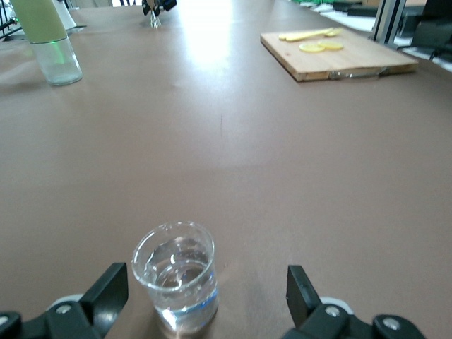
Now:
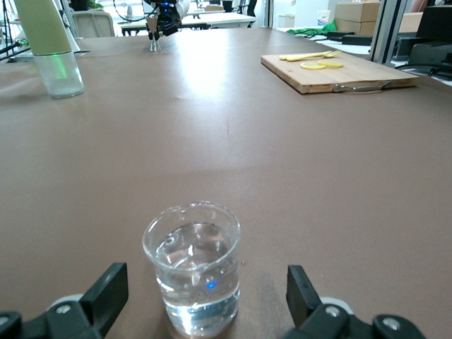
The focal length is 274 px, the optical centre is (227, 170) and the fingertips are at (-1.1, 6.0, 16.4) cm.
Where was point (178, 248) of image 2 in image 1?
[164, 258]
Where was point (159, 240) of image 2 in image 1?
[147, 256]
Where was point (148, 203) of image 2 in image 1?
[145, 204]
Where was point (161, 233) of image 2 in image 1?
[149, 249]
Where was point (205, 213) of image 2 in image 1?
[186, 231]
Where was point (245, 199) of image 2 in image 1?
[238, 200]
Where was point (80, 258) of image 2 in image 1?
[83, 257]
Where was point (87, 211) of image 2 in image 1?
[89, 212]
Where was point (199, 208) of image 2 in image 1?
[181, 227]
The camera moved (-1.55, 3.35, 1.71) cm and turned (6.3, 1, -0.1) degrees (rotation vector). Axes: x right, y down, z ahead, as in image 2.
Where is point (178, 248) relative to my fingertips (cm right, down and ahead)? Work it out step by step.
Same point in image 1: (164, 258)
Lens distortion: small
With the camera's turn undone = (164, 258) rotated by (-6.3, -1, 0.1) degrees = (156, 293)
Disparity in y = 293 - 248 = 45 px
Pixels from centre = 293 - 170 = 123 px
Depth = (focal length * move down - pixels from centre * move ahead) / disparity = (274 * 3.35 - 123 * 1.71) / 45 = (917.9 - 210.33) / 45 = 707.57 / 45 = 15.7 cm
Right of the camera = (x - centre x) * depth / focal length = (178 - 227) * 15.7 / 274 = -2.8 cm
Down from the camera = (y - centre y) * depth / focal length = (248 - 170) * 15.7 / 274 = 4.5 cm
From the fingertips = (right, down, depth) - fingertips = (-2.8, 4.5, 15.7) - (-1.1, 6.0, 16.4) = (-1.7, -1.5, -0.7) cm
Between the fingers? maybe
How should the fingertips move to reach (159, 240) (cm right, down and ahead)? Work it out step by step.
Same point in image 1: (147, 256)
Lens distortion: small
With the camera's turn undone = (147, 256) rotated by (-6.3, -1, 0.1) degrees = (138, 291)
Disparity in y = 291 - 240 = 51 px
Pixels from centre = 291 - 170 = 121 px
Depth = (focal length * move down - pixels from centre * move ahead) / disparity = (274 * 3.35 - 121 * 1.71) / 51 = (917.9 - 206.91) / 51 = 710.99 / 51 = 13.9 cm
Right of the camera = (x - centre x) * depth / focal length = (159 - 227) * 13.9 / 274 = -3.4 cm
Down from the camera = (y - centre y) * depth / focal length = (240 - 170) * 13.9 / 274 = 3.6 cm
From the fingertips = (right, down, depth) - fingertips = (-3.4, 3.6, 13.9) - (-1.1, 6.0, 16.4) = (-2.3, -2.4, -2.5) cm
Between the fingers? no
